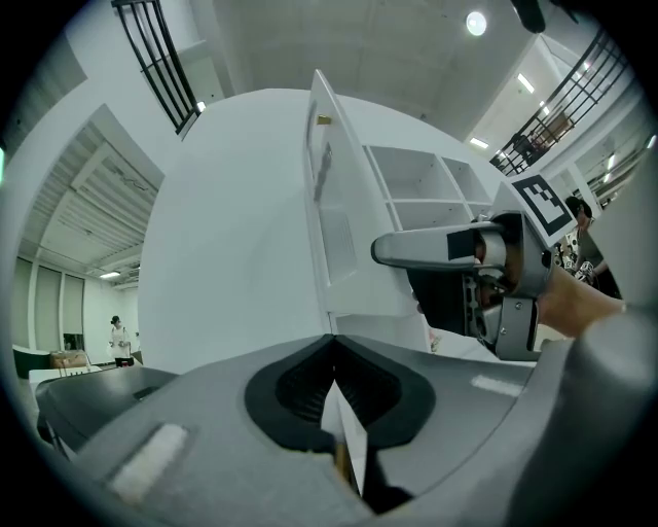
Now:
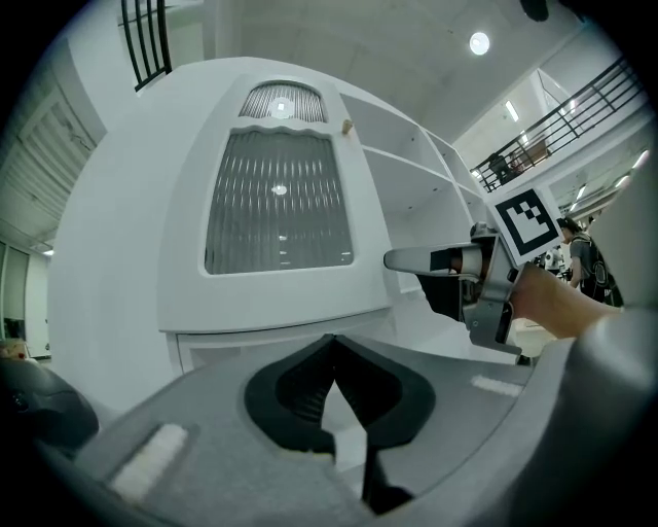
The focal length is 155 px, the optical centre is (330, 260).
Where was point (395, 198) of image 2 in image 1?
[421, 219]
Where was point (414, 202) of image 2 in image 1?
[436, 218]
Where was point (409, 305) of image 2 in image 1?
hidden
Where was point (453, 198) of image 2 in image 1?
[464, 215]
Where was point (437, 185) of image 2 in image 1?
[451, 207]
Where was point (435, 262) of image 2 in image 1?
moved
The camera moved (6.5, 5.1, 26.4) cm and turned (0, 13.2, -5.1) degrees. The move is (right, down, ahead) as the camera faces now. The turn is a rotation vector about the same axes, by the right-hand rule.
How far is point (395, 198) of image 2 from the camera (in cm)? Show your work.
In image 1: (421, 219)
Lens distortion: too large to triangulate
Depth: about 49.5 cm
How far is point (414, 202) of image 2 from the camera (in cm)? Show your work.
In image 1: (436, 218)
Lens distortion: too large to triangulate
Depth: about 52.9 cm
